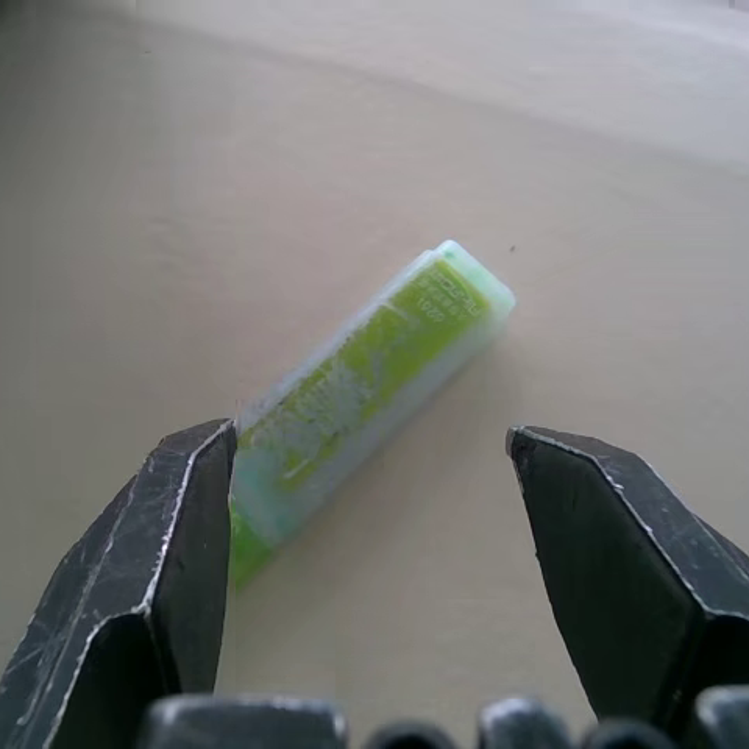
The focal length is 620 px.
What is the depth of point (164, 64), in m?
0.183
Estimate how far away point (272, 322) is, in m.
0.156
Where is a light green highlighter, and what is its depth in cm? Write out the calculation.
Location: (340, 404)
Opposite edges: (302, 366), (379, 444)
Span in the image = sqrt((379 - 302)^2 + (444 - 366)^2) = 110 px
Physical span ≈ 2.6 cm
Depth = focal length * physical span / span in the image = 620 * 2.6 / 110 = 14.7 cm
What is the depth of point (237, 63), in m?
0.185
